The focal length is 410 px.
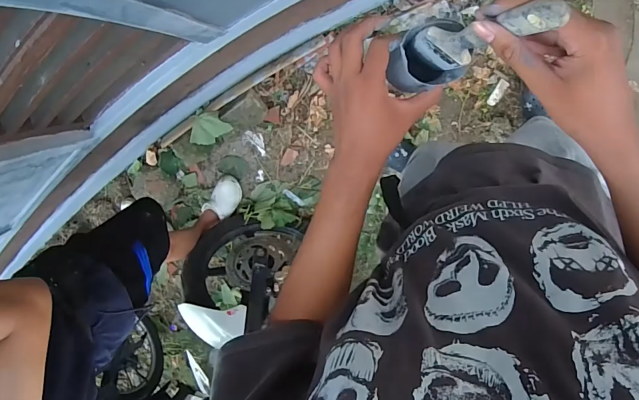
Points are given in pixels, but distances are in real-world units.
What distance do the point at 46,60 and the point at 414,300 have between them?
2.146 feet

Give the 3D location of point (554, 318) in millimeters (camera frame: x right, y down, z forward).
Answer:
(156, 77, 233)

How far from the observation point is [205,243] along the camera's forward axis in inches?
55.17

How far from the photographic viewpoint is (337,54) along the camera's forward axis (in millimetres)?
398

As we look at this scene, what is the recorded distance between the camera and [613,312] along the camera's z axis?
8.44 inches

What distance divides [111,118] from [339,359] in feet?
3.016

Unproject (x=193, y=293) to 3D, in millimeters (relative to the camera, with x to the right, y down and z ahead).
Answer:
(-409, 283, 1243)

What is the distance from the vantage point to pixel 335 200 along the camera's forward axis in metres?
0.432

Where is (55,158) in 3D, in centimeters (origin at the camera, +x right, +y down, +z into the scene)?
(-67.2, -12.6, 87.6)

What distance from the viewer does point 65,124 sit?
31.76 inches

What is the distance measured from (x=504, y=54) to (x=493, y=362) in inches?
8.13

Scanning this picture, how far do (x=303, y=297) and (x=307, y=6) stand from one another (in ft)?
2.711

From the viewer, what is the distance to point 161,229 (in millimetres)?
1020

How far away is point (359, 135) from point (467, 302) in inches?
7.71

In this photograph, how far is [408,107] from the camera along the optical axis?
406 mm

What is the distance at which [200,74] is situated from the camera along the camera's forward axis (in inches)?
42.62

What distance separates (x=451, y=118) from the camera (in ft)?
4.513
